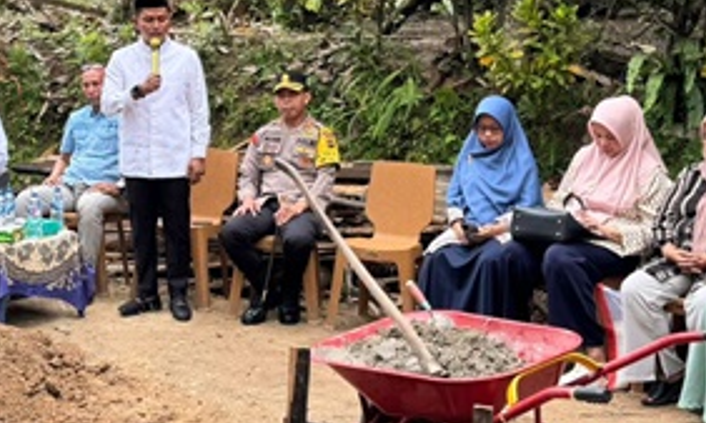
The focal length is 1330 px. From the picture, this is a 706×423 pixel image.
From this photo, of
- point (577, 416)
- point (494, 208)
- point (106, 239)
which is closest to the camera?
point (577, 416)

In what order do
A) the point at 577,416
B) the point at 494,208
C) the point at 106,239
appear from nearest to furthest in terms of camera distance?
the point at 577,416
the point at 494,208
the point at 106,239

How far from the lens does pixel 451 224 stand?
23.7 ft

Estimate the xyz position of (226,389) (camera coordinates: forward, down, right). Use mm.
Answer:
(6366, 856, -610)

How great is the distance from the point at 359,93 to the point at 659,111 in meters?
2.19

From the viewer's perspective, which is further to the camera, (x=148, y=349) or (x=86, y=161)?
(x=86, y=161)

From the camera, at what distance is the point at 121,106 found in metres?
7.80

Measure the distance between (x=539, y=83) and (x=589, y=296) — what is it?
1831mm

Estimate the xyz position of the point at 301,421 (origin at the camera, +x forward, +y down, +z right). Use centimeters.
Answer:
(445, 71, -17)

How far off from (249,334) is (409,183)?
4.27 ft

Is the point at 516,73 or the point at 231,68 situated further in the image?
the point at 231,68

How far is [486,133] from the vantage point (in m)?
7.23

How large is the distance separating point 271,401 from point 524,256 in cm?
160

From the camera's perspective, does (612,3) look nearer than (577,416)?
No

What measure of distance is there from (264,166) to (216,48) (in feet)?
8.88

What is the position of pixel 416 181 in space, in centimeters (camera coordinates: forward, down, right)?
(784, -18, 37)

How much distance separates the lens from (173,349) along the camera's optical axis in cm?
710

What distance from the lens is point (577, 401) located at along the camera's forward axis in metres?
6.31

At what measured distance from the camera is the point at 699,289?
6.16 m

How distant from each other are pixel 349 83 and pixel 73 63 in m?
2.55

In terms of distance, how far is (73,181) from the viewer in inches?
332

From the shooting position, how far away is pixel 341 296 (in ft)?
26.2

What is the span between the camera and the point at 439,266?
717cm
